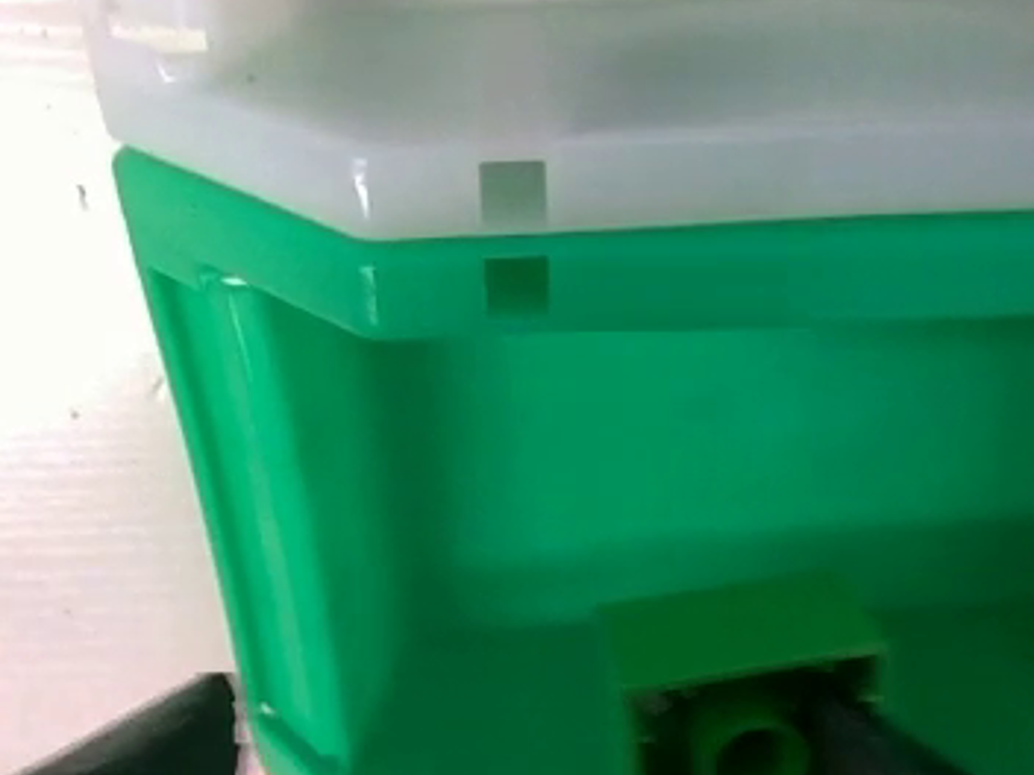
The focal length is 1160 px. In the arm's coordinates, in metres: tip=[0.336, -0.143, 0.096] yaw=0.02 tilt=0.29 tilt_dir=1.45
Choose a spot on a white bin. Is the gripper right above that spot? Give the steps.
White bin: at (374, 45)
Spot straight below the gripper: (511, 416)
Gap right in the picture: about -0.017 m
Gap up in the picture: about 0.070 m
Picture right, in the arm's axes = (cos(yaw), sin(yaw)) = (cos(0.02), sin(0.02)) = (1.000, 0.020)
Picture up, in the arm's axes = (-sin(yaw), cos(yaw)) = (-0.020, 1.000)
Move = gap right * picture right + gap up * picture up = -0.017 * (1.000, 0.020) + 0.070 * (-0.020, 1.000) = (-0.018, 0.070) m
Goal = tip + move = (0.336, -0.143) + (-0.018, 0.070) = (0.318, -0.073) m
Distance to move = sqrt((-0.018)^2 + 0.070^2) = 0.072 m
Lined up (within 0.02 m)? 0.072 >= 0.02, so no
